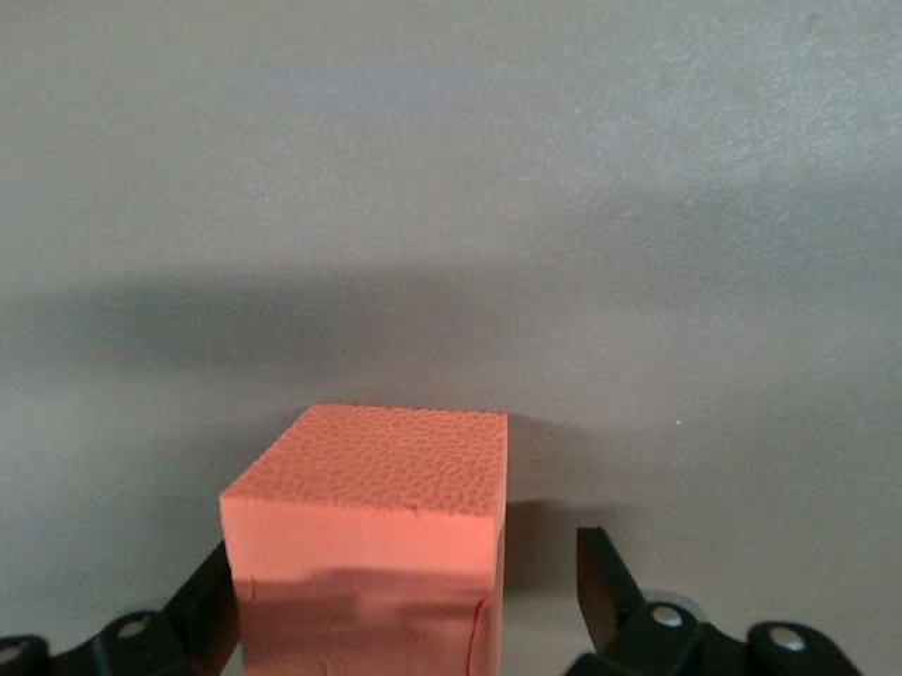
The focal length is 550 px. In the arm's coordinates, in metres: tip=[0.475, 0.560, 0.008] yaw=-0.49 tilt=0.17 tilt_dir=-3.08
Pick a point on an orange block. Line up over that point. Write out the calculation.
Orange block: pixel (364, 524)
Spot straight below the gripper: (418, 538)
Offset right in the image ≈ -0.002 m
Offset up in the image ≈ 0.031 m
Image right, in the arm's axes = (cos(yaw), sin(yaw)) = (cos(-0.49), sin(-0.49)) = (0.882, -0.471)
Image up, in the arm's axes = (-sin(yaw), cos(yaw)) = (0.471, 0.882)
Move = offset right × image right + offset up × image up = -0.002 × (0.882, -0.471) + 0.031 × (0.471, 0.882) = (0.013, 0.028) m
Target = tip + move = (0.475, 0.560) + (0.013, 0.028) = (0.488, 0.588) m
Distance to move = √(0.013² + 0.028²) = 0.031 m
Lined up before moving (within 0.02 m)? 0.031 ≥ 0.02, so no
